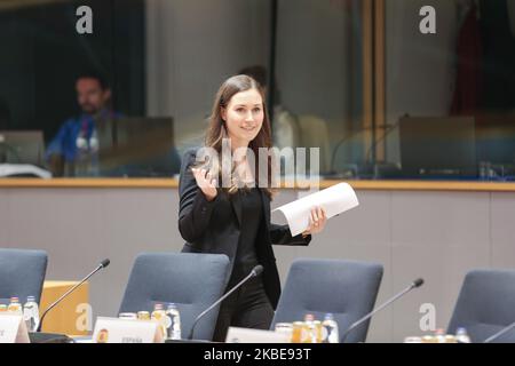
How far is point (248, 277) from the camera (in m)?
8.016
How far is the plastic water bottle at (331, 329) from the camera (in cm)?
750.0
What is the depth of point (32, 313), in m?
8.625
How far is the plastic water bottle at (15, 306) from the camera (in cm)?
821.1
